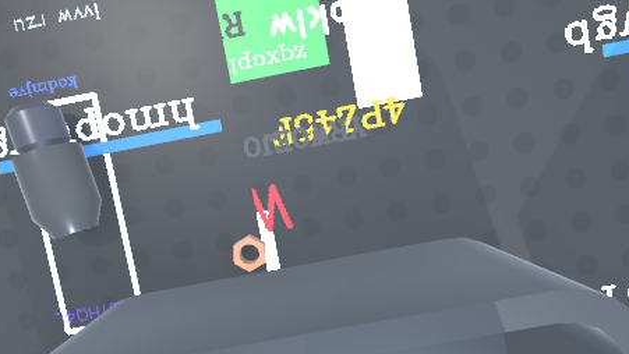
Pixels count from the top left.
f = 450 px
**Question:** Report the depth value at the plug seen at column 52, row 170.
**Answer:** about 12.2 cm

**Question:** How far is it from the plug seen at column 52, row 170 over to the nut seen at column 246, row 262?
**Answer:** about 6.1 cm

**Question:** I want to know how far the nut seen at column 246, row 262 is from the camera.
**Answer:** about 13.9 cm

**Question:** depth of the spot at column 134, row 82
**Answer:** about 14.0 cm

